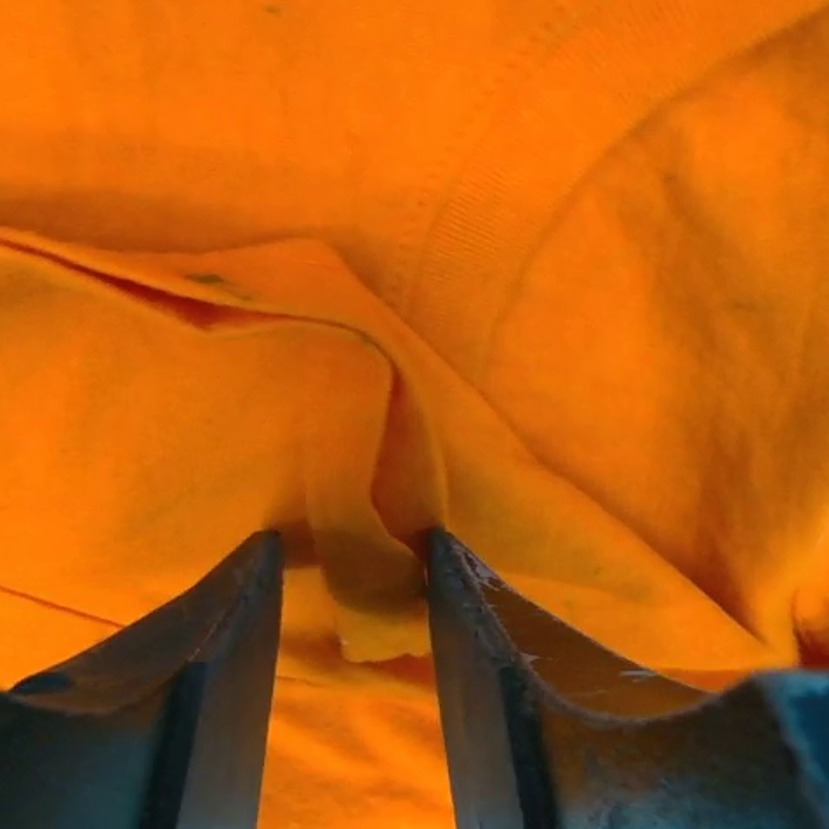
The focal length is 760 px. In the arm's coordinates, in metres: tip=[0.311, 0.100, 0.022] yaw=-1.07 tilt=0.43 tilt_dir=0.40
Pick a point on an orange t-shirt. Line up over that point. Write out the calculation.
Orange t-shirt: at (115, 280)
Where the gripper would land: (352, 556)
Gap right in the picture ~ -0.038 m
Gap up in the picture ~ 0.055 m
Picture right, in the arm's axes = (cos(yaw), sin(yaw)) = (cos(-1.07), sin(-1.07)) = (0.480, -0.877)
Picture up, in the arm's axes = (-sin(yaw), cos(yaw)) = (0.877, 0.480)
Move = gap right * picture right + gap up * picture up = -0.038 * (0.480, -0.877) + 0.055 * (0.877, 0.480) = (0.030, 0.060) m
New position = tip + move = (0.311, 0.100) + (0.030, 0.060) = (0.341, 0.160) m
Length of the move = sqrt(0.030**2 + 0.060**2) = 0.067 m
Lined up before moving (within 0.02 m)? 0.067 >= 0.02, so no
